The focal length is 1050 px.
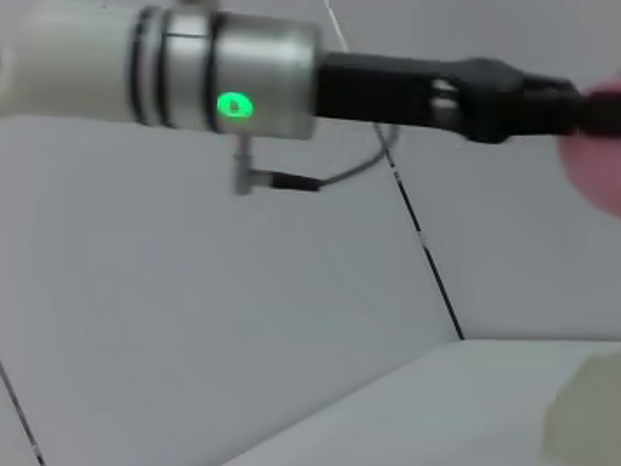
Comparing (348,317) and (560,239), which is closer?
(560,239)

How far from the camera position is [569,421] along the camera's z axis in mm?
590

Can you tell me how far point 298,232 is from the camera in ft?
3.319

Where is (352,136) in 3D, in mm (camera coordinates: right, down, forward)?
(41, -96, 1036)

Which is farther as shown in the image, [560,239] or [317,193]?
[317,193]

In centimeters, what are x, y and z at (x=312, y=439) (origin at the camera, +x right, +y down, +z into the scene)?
(0.2, 18.0, 92.7)

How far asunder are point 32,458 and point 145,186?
0.825 ft

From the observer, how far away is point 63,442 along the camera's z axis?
36.10 inches

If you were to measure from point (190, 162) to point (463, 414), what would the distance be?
0.345m

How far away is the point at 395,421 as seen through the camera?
0.879 meters

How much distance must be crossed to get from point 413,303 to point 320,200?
0.467ft

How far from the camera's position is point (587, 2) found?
0.725m

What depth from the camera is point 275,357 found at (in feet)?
3.278

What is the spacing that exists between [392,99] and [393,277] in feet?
1.859

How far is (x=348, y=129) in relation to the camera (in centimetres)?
103.7

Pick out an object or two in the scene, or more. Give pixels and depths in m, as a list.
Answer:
- pale panelled wall (122, 362): 0.942 m

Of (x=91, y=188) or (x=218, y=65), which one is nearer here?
(x=218, y=65)

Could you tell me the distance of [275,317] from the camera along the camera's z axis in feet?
3.282
